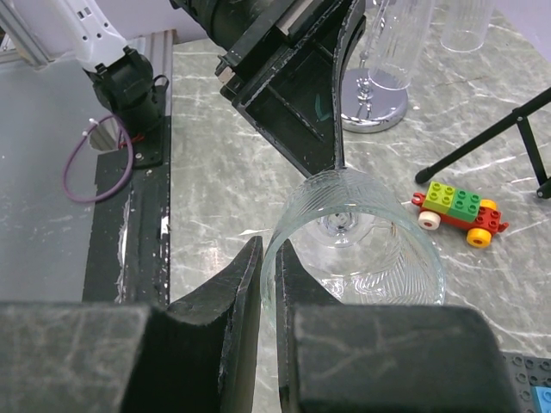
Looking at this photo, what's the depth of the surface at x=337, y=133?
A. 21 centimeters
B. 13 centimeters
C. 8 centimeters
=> A
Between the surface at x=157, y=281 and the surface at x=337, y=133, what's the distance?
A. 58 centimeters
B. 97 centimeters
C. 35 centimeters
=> C
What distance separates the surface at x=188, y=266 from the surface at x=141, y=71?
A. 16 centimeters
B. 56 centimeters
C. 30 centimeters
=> C
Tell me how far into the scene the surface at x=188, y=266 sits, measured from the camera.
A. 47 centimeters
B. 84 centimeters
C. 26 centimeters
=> A
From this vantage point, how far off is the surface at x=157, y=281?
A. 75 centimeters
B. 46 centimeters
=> B
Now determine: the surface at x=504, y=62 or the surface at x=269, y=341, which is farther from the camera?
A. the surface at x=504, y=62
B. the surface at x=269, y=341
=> A
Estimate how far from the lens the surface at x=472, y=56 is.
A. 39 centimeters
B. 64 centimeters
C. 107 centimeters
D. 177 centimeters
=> B
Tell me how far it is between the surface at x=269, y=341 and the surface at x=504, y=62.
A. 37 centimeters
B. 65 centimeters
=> B
